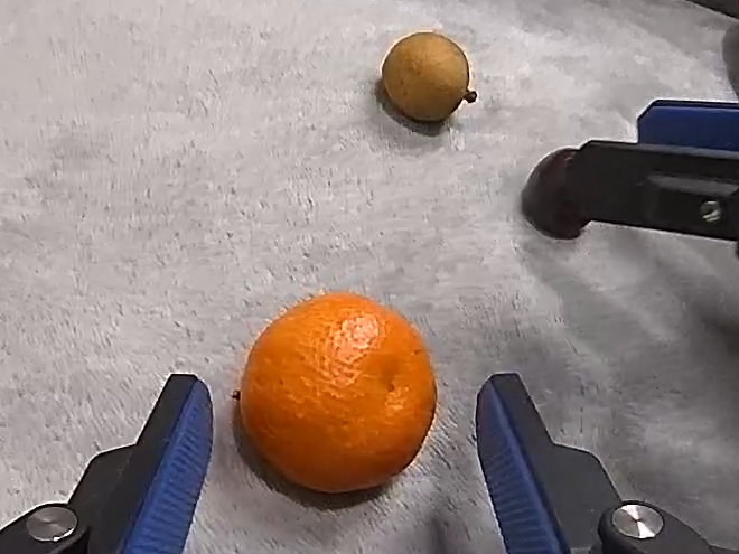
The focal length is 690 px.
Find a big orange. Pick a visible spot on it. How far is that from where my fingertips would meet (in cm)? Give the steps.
Where the fingertips would meet: pixel (344, 394), depth: about 13.1 cm
Big orange: pixel (336, 386), depth: about 11.5 cm
Ahead = object depth - fingertip depth = 11.5 - 13.1 = -1.6 cm
Right of the fingertips: about -0.1 cm
Down from the fingertips: about -0.6 cm
Distance = sqrt(ahead^2 + right^2 + down^2) = sqrt((-1.6)^2 + (-0.1)^2 + (-0.6)^2) = 1.7 cm
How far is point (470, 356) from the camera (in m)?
0.15
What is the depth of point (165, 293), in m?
0.15
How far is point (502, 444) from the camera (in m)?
0.10
